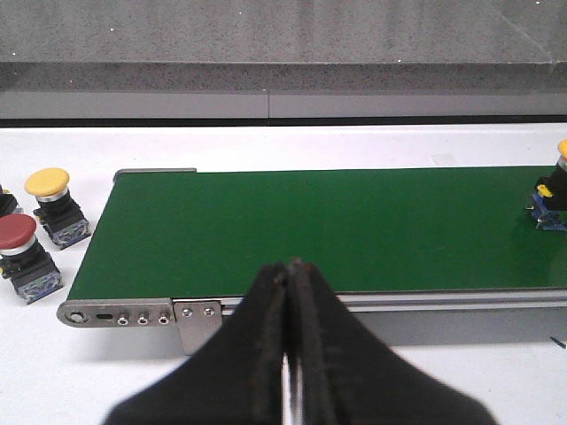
> In the real world, how wide is the yellow button at <48, 181>, in m?
0.036
> Can you measure the red button at <16, 226> to the yellow button at <48, 181>, in m?
0.058
